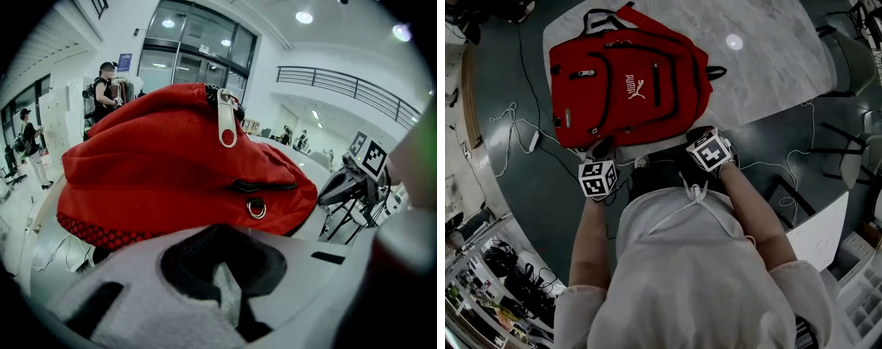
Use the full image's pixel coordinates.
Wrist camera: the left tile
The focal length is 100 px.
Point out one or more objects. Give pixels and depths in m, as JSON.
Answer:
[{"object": "backpack", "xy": [178, 163], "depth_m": 0.111}]

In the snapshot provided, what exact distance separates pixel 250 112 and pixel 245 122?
166.4cm

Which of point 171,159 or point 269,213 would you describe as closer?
point 171,159

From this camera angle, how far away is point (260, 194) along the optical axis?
0.145m

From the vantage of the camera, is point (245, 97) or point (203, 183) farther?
point (245, 97)

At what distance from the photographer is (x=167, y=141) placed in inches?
4.27

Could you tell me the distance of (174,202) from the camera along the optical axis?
0.363ft

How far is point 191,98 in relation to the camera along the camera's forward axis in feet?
0.366

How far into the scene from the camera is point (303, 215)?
0.463 ft

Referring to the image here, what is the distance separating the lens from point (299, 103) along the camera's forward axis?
311.0 cm

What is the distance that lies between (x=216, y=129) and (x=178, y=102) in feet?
0.206

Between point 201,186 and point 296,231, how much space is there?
0.538 feet

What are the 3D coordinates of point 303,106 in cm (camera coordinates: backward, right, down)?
(-314.3, 358.5, -290.7)

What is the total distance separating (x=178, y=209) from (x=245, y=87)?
4529 millimetres

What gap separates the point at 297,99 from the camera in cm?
292.3

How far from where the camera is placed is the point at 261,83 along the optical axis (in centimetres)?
293.4

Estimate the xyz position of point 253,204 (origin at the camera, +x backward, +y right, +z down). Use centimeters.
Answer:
(-13.0, 4.6, 4.0)

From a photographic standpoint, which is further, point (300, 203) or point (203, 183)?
point (300, 203)
